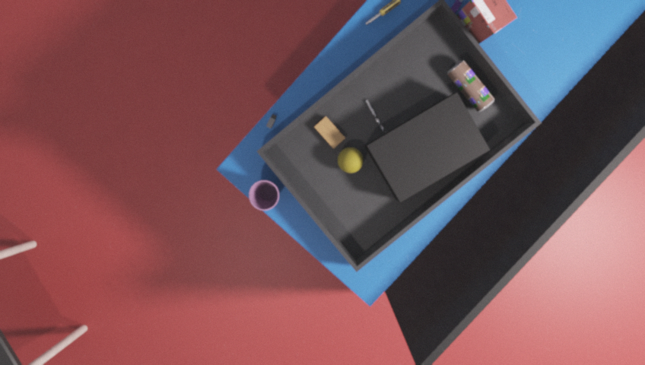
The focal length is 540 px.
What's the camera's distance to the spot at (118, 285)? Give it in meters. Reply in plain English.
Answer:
2.10 meters, roughly.
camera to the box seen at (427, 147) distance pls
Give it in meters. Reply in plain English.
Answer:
The depth is 1.35 meters.
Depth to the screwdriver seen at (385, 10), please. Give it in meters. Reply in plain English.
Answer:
Estimated at 1.41 meters.
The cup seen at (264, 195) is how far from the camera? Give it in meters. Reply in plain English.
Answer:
Estimated at 1.45 meters.
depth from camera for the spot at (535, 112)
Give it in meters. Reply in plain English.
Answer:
About 1.44 meters.
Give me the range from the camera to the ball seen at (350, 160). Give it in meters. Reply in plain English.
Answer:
Estimated at 1.38 meters.
